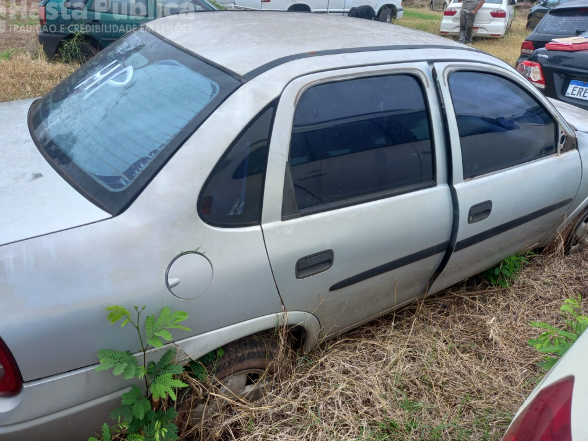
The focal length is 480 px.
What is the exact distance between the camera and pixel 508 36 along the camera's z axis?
13177 millimetres

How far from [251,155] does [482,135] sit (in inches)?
55.7

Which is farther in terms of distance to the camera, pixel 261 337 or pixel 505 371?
pixel 505 371

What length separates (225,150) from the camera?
1748 millimetres

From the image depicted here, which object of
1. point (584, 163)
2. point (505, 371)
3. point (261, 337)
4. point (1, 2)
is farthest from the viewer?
point (1, 2)

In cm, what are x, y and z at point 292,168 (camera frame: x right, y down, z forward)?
(-1, -21, 191)

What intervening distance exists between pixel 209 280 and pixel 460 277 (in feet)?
5.52

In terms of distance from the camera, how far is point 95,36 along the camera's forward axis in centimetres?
637

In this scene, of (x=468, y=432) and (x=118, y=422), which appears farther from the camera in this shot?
(x=468, y=432)

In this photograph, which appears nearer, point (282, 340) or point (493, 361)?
point (282, 340)

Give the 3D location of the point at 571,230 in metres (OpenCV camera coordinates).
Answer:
(1.94, 0.07, 3.37)

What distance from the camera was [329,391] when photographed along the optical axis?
2.24 meters

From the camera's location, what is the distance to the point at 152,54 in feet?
7.31

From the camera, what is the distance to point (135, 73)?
218 centimetres

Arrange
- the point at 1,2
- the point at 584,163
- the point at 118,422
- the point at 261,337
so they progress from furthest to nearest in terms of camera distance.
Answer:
the point at 1,2, the point at 584,163, the point at 261,337, the point at 118,422

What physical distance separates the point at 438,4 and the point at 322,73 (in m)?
22.8

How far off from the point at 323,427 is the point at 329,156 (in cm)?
117

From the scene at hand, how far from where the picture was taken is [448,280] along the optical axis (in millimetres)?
2711

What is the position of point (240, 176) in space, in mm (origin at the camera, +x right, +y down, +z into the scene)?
(-203, -166, 1785)

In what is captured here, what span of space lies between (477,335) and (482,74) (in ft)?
4.79

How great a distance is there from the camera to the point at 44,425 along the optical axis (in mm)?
1554

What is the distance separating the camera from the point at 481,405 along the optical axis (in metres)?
2.29

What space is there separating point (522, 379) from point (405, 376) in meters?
0.61
